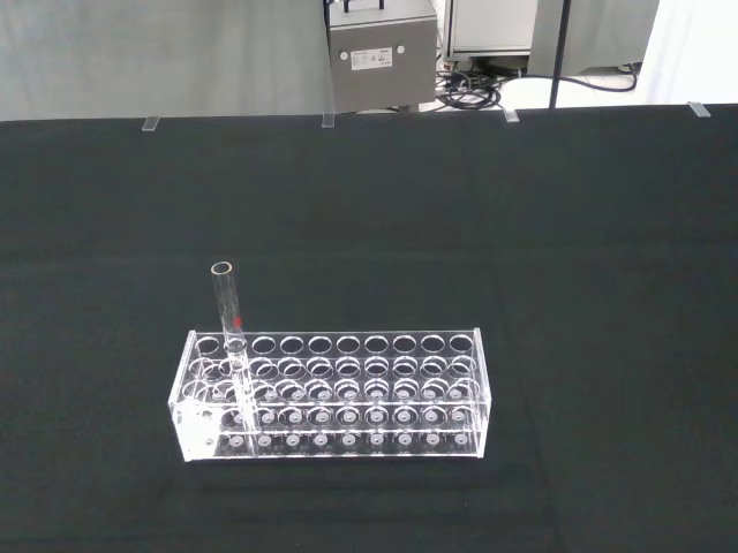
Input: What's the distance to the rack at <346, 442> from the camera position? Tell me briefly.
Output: Close to 598 millimetres.
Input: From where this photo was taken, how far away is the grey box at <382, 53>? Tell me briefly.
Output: 2055 millimetres.
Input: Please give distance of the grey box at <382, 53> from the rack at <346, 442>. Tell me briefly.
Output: Just about 1660 millimetres.
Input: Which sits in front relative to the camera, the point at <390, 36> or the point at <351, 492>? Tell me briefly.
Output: The point at <351, 492> is in front.
